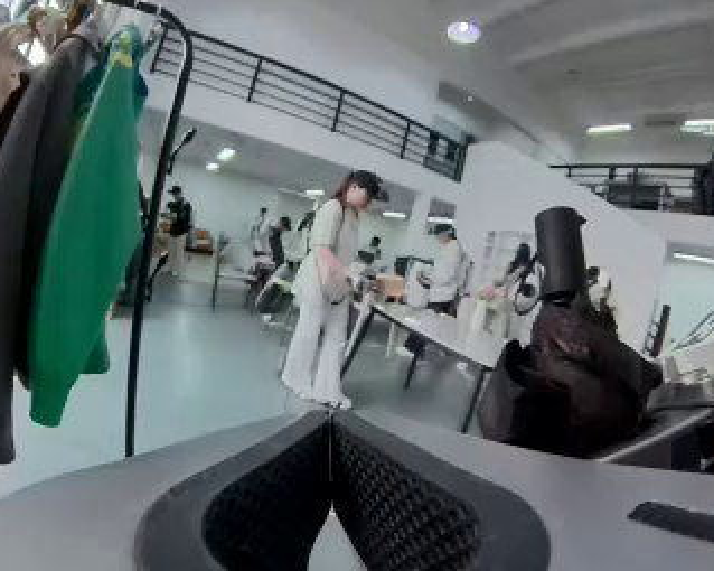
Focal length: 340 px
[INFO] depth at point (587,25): 417.1 centimeters
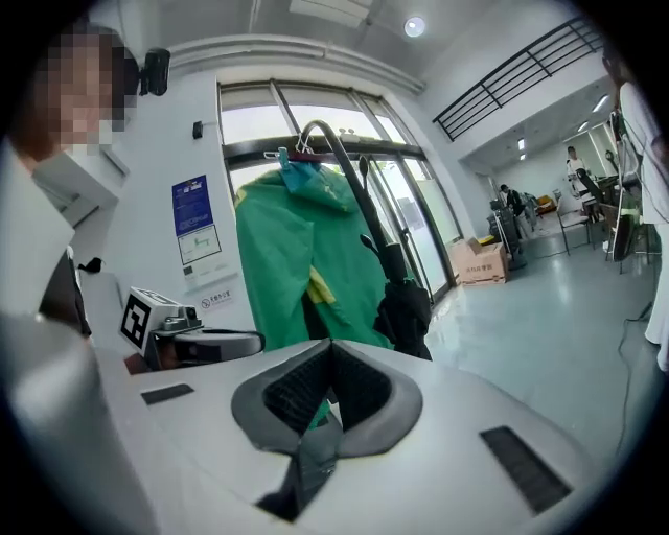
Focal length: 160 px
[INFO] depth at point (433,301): 212.5 centimeters
